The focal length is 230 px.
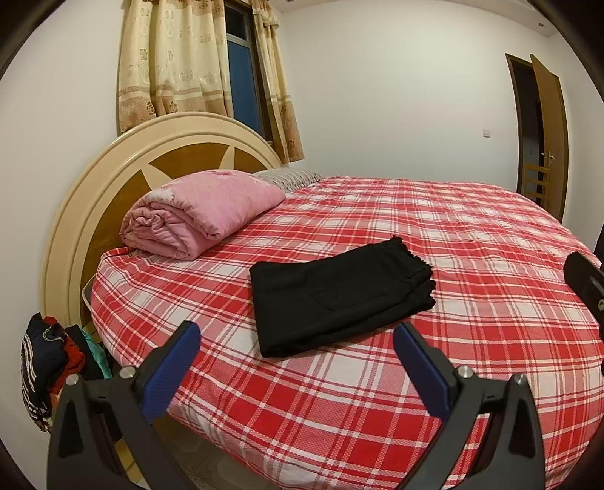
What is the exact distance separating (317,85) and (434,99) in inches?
44.81

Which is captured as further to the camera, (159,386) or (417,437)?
(417,437)

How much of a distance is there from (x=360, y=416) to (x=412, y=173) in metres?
2.179

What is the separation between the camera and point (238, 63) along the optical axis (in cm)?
127.5

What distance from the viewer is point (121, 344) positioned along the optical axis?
35.6 cm

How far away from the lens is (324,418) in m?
0.218

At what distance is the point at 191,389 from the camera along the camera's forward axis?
10.72 inches

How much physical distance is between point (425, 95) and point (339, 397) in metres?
2.415

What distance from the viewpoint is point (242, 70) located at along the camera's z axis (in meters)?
1.333

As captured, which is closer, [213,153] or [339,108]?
[213,153]

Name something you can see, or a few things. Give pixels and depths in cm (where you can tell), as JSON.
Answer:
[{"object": "black pants", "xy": [340, 294], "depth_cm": 35.8}, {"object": "red-and-white plaid bedsheet", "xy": [472, 264], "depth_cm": 41.9}, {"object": "pink quilt", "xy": [200, 211], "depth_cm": 56.2}, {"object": "round cream-and-brown headboard", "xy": [113, 166], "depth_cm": 64.4}, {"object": "brown door", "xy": [547, 140]}, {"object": "striped pillow", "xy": [289, 177], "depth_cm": 123.4}]

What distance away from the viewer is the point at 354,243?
0.580 meters

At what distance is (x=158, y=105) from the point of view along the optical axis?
783 mm

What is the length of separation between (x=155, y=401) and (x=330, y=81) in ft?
7.864

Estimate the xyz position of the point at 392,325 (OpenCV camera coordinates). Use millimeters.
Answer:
(146, 103, 314)

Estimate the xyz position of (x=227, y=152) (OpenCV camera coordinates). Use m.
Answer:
(-0.405, -0.626, 1.241)

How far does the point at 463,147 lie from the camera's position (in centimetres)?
160.4

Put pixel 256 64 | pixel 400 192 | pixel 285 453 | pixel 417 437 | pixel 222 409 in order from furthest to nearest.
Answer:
1. pixel 256 64
2. pixel 400 192
3. pixel 222 409
4. pixel 285 453
5. pixel 417 437
